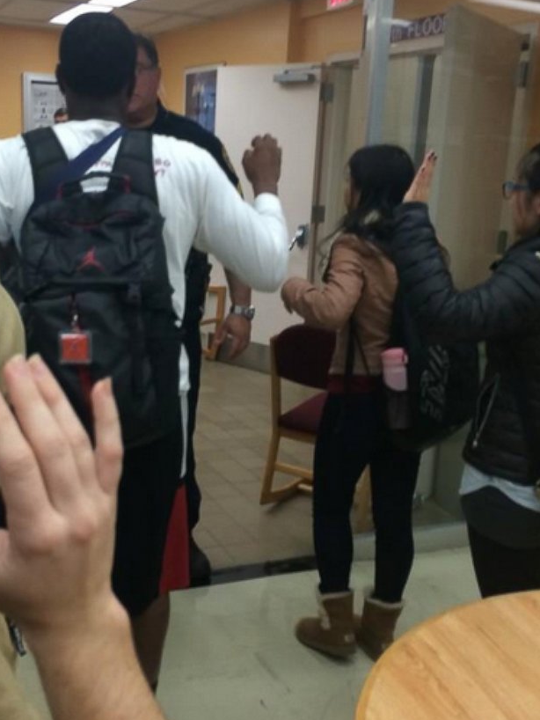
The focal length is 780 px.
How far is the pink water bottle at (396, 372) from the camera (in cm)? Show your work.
Opposite edges: (394, 347), (394, 392)
Actual span ≈ 11.5 cm
Span in pixels = 392 - 347 = 45 px
Depth = focal length · actual span / span in pixels = 780 · 11.5 / 45 = 199.3 cm
